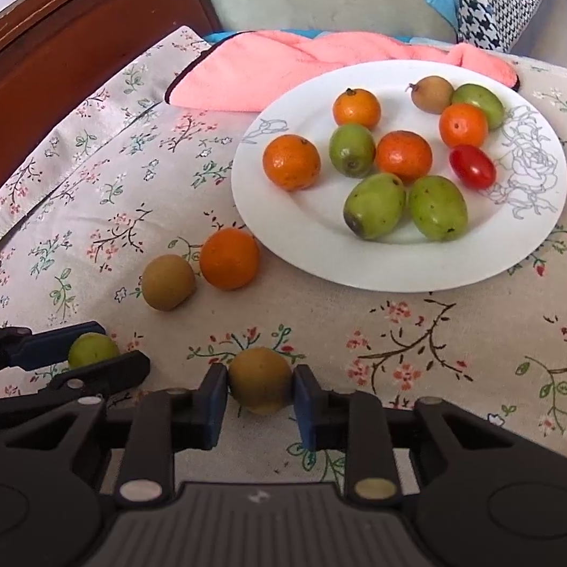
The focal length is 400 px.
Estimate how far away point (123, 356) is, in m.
0.18
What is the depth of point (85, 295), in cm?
24.9
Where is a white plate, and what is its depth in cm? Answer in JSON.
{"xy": [303, 227], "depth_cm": 20.5}
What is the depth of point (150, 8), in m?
0.39
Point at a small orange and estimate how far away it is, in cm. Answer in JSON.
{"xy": [228, 261], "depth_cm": 19.6}
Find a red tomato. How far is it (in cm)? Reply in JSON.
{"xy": [475, 169], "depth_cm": 17.9}
